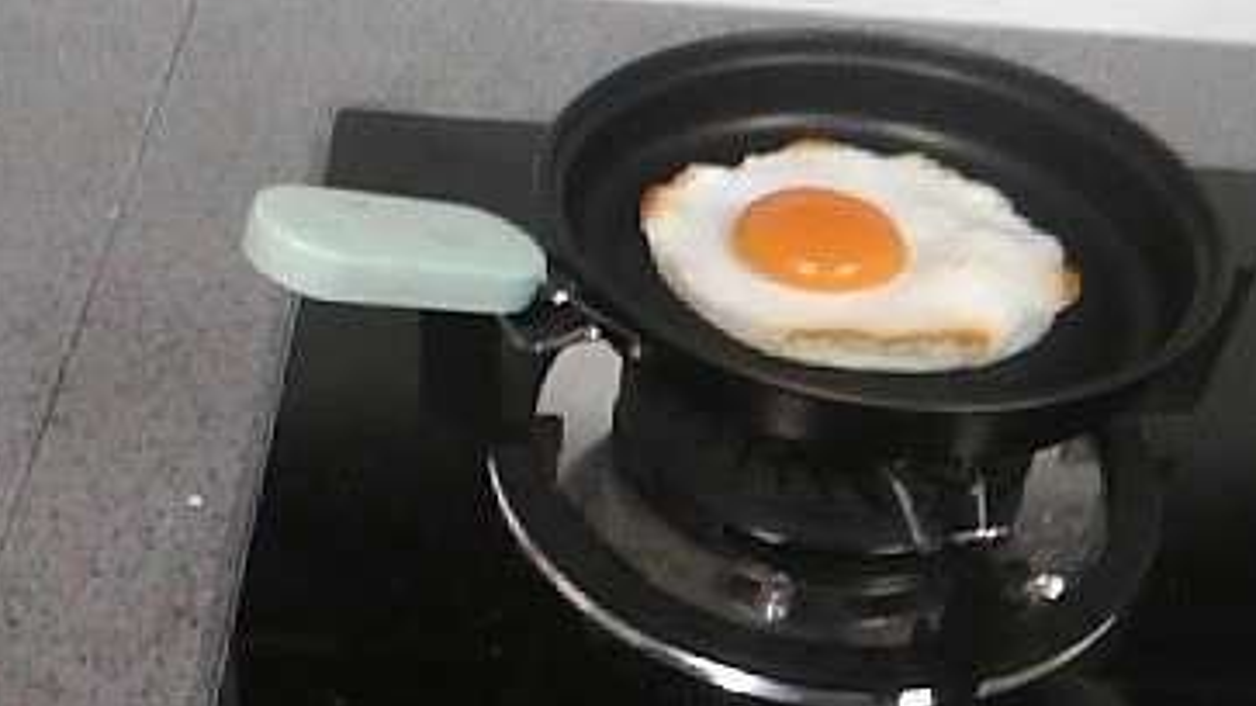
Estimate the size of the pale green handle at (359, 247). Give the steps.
Actual span ≈ 6.2 cm
Edge pixels: (243, 233), (545, 271)
Span in the image = √((545 − 243)² + (271 − 233)²) = 304 px
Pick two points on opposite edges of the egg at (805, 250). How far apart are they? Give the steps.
Actual span ≈ 10.6 cm
Edge pixels: (645, 227), (1076, 289)
Span in the image = √((1076 − 645)² + (289 − 227)²) = 435 px
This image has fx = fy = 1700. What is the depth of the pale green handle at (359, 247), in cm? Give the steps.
Distance = focal length × actual span / span in the image = 1700 × 6.2 / 304 = 34.7 cm
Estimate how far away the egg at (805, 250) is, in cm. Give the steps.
Distance = focal length × actual span / span in the image = 1700 × 10.6 / 435 = 41.4 cm
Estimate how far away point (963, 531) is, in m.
0.362
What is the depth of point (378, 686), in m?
0.396
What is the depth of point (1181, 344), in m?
0.374
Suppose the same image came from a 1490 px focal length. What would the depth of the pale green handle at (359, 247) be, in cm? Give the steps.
Distance = focal length × actual span / span in the image = 1490 × 6.2 / 304 = 30.4 cm
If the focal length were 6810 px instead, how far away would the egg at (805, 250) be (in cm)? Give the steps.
Distance = focal length × actual span / span in the image = 6810 × 10.6 / 435 = 165.9 cm
